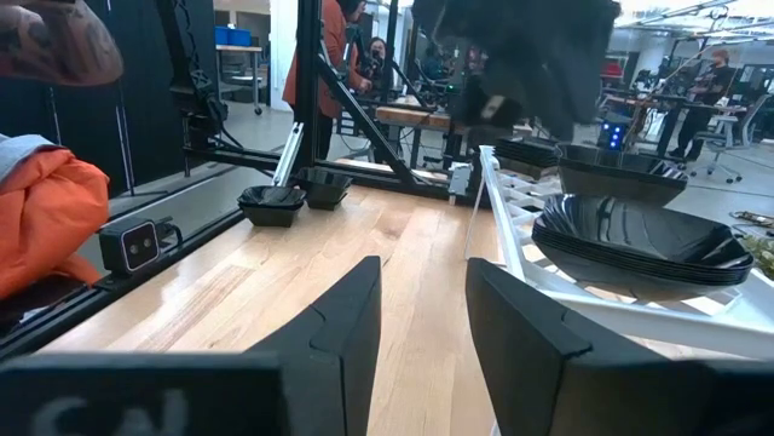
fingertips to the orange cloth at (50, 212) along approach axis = 26.8cm
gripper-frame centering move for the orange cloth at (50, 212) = 34.7cm left, then 7.4cm down
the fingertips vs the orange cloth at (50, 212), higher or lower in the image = lower
